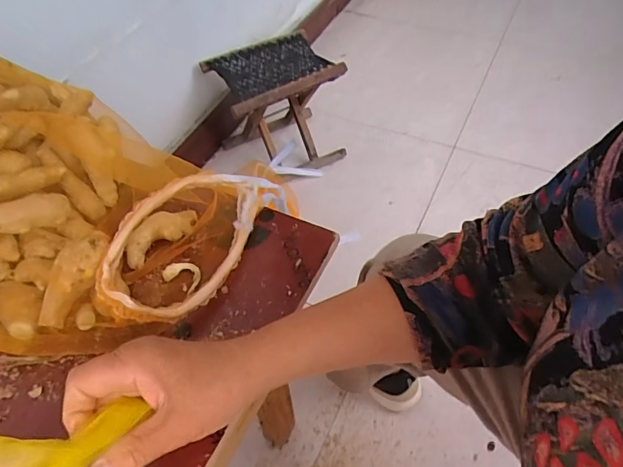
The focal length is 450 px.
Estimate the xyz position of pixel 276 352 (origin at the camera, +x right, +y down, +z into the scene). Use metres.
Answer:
(-0.024, 0.081, 0.301)

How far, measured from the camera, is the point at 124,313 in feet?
1.148

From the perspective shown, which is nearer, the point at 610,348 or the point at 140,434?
the point at 610,348

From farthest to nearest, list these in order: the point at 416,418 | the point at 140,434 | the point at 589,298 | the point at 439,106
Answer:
1. the point at 439,106
2. the point at 416,418
3. the point at 140,434
4. the point at 589,298

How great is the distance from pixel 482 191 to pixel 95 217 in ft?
3.064

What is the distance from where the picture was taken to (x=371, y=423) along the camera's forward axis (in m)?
0.811

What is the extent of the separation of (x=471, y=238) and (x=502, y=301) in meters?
0.051

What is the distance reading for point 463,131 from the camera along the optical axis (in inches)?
50.77

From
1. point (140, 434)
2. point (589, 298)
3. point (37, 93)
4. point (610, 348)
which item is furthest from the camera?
point (37, 93)

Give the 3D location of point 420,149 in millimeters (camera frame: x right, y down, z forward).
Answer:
(315, -244, 1287)

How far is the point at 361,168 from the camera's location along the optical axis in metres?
1.216

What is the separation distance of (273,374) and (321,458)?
1.803 ft

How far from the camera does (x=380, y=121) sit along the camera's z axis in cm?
135.7

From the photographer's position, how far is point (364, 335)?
32.0cm

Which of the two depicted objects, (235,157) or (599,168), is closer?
(599,168)

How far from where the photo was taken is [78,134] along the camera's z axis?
0.470 metres

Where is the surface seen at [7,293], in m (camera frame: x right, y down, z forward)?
(-0.271, 0.053, 0.397)

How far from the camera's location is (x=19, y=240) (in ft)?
1.399

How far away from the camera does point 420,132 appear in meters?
1.342

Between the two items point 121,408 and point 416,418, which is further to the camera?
point 416,418

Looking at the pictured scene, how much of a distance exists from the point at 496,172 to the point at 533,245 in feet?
3.241

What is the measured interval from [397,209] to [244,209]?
2.358 ft

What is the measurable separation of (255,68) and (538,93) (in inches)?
36.78
